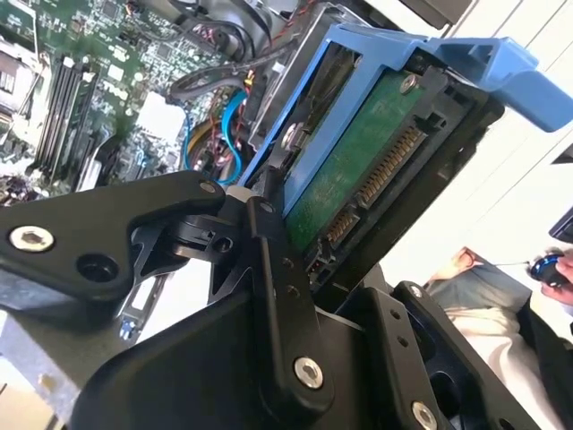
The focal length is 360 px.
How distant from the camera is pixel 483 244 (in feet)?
2.08

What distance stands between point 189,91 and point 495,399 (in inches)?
8.85

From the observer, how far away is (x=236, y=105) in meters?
0.29

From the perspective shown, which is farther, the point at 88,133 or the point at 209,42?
the point at 88,133

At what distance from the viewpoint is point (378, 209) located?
102mm

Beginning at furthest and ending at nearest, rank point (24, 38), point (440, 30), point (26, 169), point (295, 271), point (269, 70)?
point (26, 169) → point (24, 38) → point (269, 70) → point (440, 30) → point (295, 271)

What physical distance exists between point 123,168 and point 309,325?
413 mm

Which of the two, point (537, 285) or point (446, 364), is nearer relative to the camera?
point (446, 364)

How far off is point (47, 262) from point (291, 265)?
5.3 cm

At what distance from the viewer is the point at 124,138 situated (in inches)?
16.11

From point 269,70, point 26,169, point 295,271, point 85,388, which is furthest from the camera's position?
point 26,169

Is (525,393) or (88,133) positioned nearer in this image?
(88,133)

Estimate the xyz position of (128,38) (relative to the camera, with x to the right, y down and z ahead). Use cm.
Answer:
(-15.9, -17.8, 35.6)

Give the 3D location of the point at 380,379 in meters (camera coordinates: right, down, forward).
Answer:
(0.021, 0.037, 0.079)

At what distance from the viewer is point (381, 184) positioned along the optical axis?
0.330 ft

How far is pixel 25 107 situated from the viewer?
38.9 cm

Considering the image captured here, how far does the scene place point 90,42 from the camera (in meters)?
0.36

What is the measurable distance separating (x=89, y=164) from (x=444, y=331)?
1.182 ft

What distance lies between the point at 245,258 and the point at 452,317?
2.997 ft

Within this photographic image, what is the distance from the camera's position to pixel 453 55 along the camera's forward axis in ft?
0.29

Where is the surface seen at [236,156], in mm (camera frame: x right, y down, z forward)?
(-43, -51, 317)

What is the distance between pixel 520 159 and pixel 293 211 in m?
0.44

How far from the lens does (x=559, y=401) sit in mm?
756
